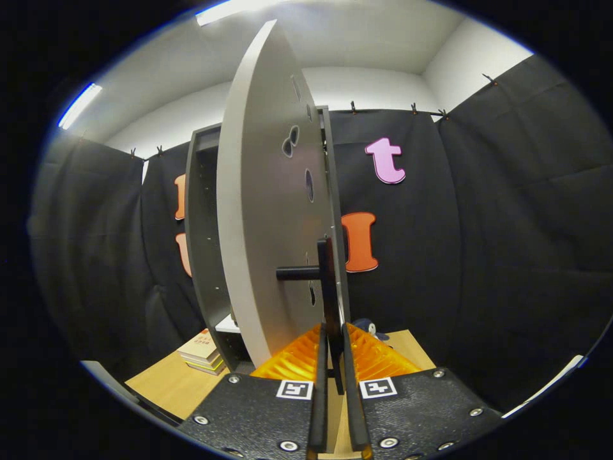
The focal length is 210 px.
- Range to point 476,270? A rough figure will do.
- around 74cm
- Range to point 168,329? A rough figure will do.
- around 87cm
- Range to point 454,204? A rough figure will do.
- around 79cm
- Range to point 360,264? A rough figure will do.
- around 86cm
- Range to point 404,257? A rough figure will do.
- around 83cm
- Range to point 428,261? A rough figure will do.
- around 81cm
